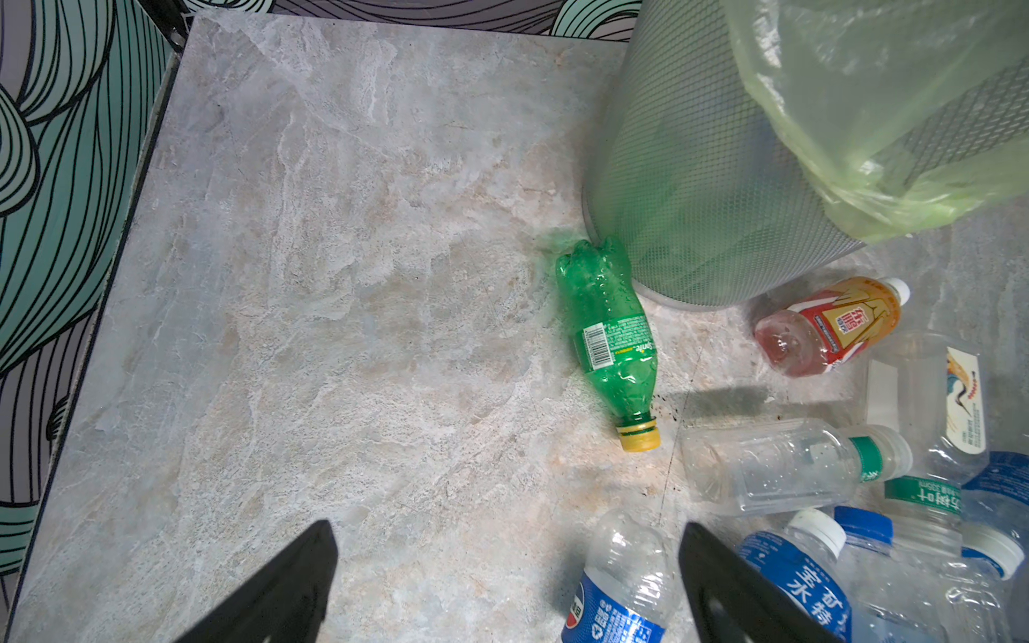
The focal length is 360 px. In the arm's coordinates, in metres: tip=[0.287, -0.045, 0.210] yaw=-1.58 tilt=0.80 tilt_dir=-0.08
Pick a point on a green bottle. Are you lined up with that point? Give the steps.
Green bottle: at (612, 338)
Spot straight below the gripper: (483, 491)
Error right in the image ≈ 0.094 m
Error up in the image ≈ 0.102 m
Image right, in the arm's axes = (cos(yaw), sin(yaw)) = (cos(-1.58), sin(-1.58)) = (-0.009, -1.000)
Image up, in the arm's axes = (-sin(yaw), cos(yaw)) = (1.000, -0.009)
Move = error right × image right + error up × image up = 0.094 × (-0.009, -1.000) + 0.102 × (1.000, -0.009) = (0.101, -0.095) m
Target = tip + move = (0.287, -0.045) + (0.101, -0.095) = (0.388, -0.140) m
Length of the move = √(0.101² + (-0.095)²) = 0.139 m
Lined up (within 0.02 m)? 0.139 ≥ 0.02, so no
